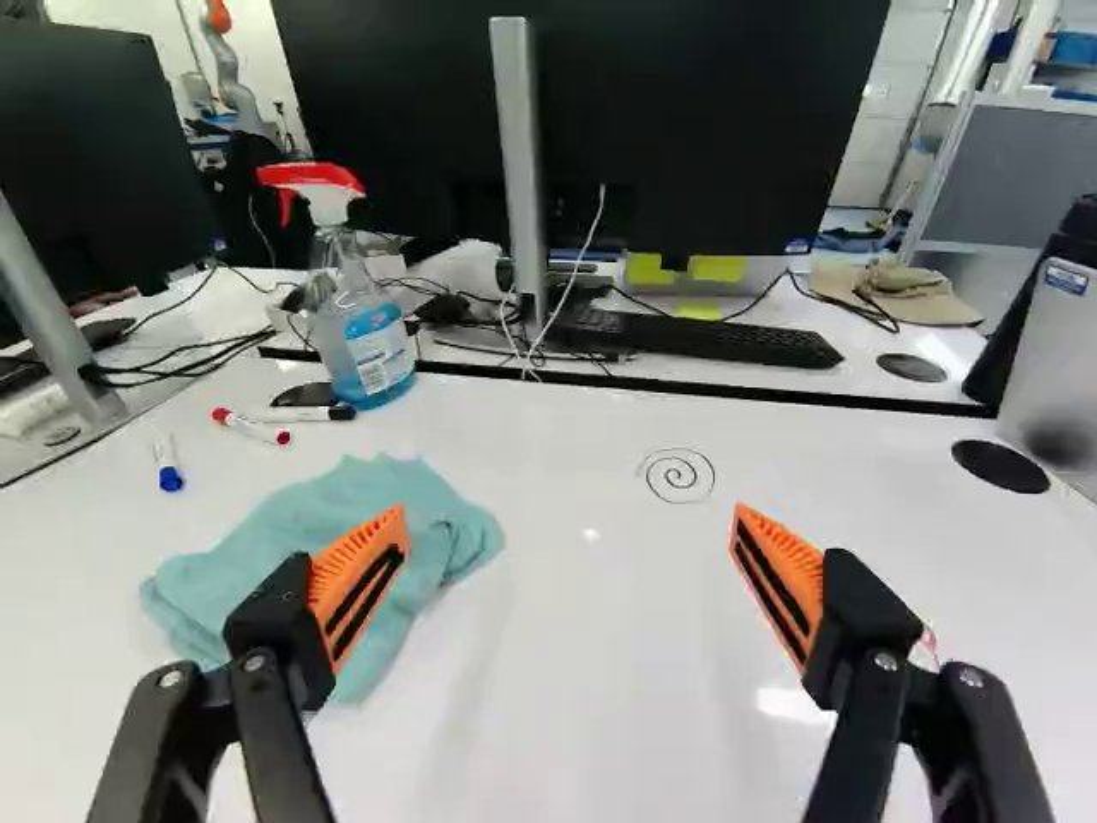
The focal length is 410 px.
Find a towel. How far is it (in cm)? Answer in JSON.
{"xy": [431, 530], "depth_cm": 30.2}
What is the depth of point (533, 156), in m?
0.494
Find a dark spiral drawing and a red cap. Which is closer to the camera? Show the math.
Dark spiral drawing: at (677, 474), depth ≈ 42.7 cm
Red cap: at (223, 415), depth ≈ 48.4 cm
Depths: 42.7 < 48.4
Answer: dark spiral drawing
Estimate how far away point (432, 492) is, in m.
0.392
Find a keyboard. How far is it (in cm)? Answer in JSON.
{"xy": [731, 338], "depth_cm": 62.6}
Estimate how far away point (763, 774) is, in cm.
22.0
